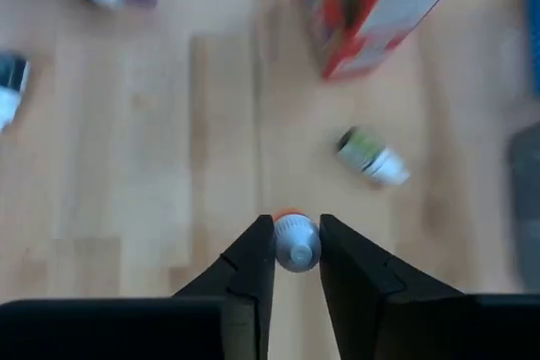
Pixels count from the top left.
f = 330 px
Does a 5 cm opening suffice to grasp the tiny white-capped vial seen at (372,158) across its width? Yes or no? yes
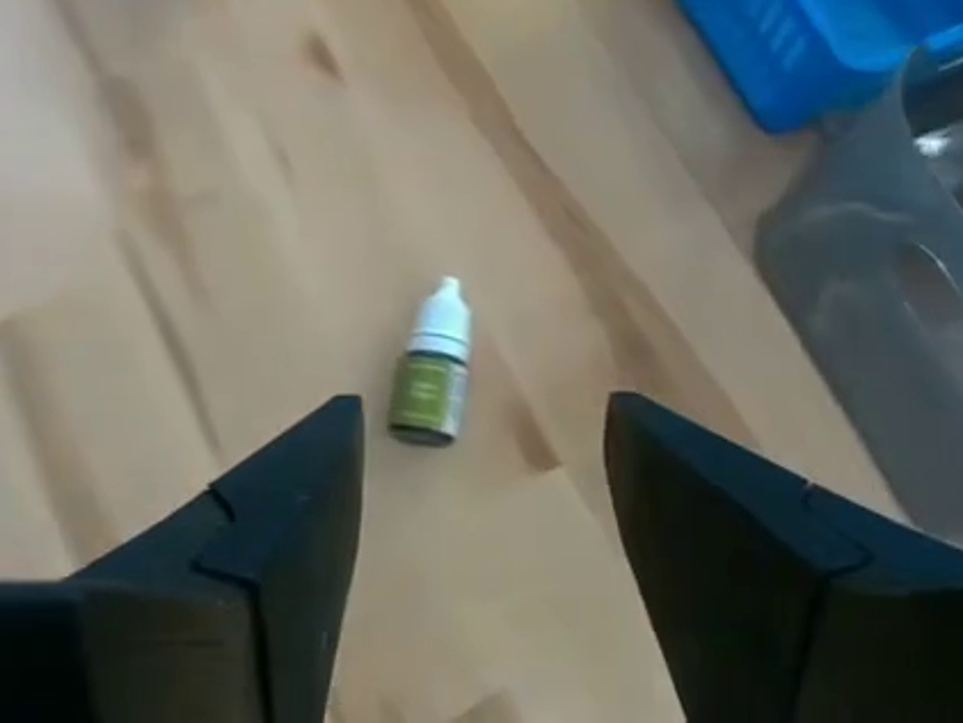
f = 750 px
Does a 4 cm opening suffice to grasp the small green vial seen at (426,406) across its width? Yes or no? yes
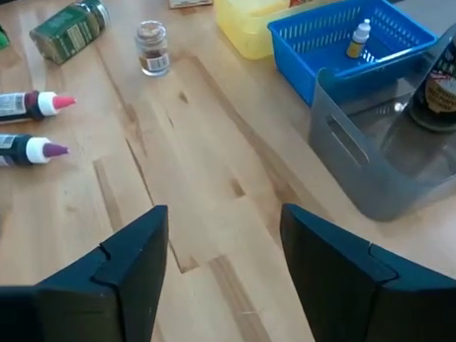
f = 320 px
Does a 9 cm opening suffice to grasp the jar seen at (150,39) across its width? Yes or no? yes
